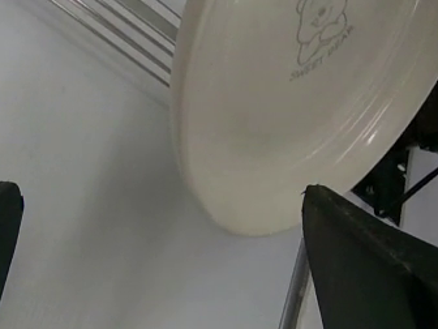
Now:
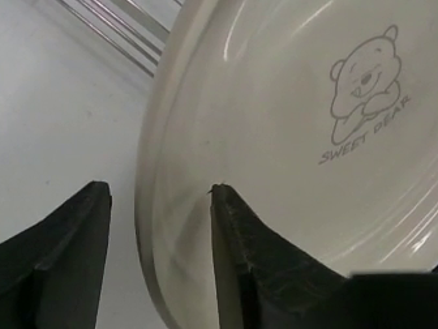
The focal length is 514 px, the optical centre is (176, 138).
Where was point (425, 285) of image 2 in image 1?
on the gripper
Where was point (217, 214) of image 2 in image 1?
on the gripper
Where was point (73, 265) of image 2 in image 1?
on the gripper
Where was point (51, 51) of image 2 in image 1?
[23, 32]
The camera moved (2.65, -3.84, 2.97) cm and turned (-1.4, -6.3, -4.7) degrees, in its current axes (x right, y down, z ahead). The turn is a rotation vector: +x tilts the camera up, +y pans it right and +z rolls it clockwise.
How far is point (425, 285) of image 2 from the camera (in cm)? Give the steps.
In image 1: it moves with the camera, so can't triangulate
Depth by eye ≈ 3.4 cm
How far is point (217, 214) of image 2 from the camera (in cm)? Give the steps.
In image 1: it moves with the camera, so can't triangulate
Depth by eye ≈ 11.9 cm
